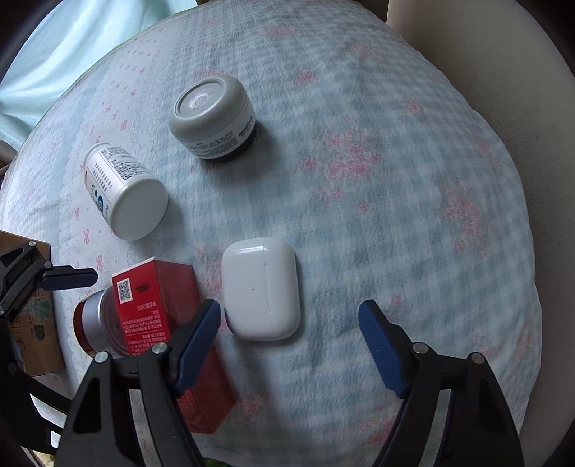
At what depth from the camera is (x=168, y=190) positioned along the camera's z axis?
0.475ft

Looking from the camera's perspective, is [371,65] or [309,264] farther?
[371,65]

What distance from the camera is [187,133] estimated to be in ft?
0.36

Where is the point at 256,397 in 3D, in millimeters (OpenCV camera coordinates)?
(-20, 96, 115)

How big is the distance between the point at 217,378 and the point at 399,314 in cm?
11.6

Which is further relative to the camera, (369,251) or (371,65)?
(371,65)

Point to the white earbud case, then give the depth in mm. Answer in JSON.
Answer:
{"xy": [261, 289], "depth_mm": 118}

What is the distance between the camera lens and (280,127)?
14.2cm

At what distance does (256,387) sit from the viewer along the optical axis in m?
0.12

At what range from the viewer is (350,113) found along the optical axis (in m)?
0.14

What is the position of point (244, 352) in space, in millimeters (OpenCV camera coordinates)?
(-26, 65, 121)

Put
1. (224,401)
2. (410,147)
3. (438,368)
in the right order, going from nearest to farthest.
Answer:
1. (438,368)
2. (224,401)
3. (410,147)

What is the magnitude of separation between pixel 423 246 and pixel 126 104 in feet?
1.11

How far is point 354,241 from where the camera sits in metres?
0.12

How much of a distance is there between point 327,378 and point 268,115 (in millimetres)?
185

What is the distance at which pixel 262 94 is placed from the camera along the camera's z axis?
0.15 metres

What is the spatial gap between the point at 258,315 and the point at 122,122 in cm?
25.4

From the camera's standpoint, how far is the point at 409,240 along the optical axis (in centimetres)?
12.2
